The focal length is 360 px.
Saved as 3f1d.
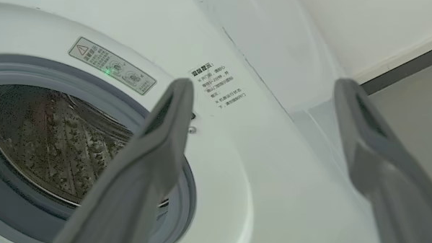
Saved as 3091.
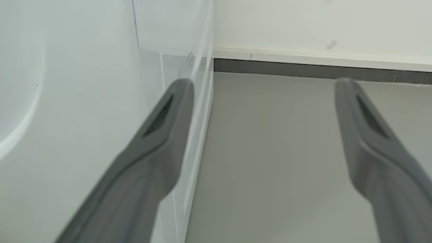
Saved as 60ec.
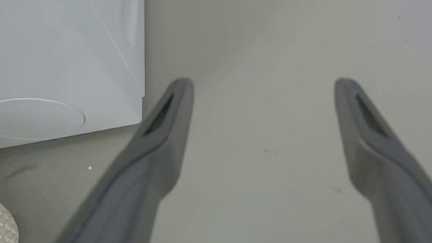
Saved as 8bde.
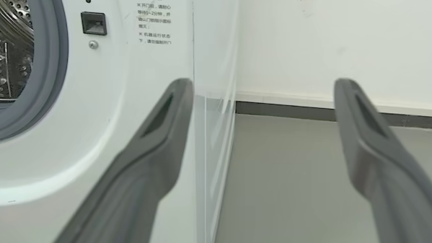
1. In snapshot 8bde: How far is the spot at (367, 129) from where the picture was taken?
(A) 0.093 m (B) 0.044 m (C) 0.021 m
(A)
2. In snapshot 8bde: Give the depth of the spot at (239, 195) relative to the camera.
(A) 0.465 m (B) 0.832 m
(B)
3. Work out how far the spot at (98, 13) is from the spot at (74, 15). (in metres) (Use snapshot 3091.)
0.018 m
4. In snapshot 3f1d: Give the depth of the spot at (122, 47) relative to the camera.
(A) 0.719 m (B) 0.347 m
(B)
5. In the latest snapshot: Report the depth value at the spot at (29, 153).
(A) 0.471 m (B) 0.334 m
(A)
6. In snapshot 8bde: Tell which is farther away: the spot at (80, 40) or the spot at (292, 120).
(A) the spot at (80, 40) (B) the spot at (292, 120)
(B)
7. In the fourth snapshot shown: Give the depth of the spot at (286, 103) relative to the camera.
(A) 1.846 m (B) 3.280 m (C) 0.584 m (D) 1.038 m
(D)
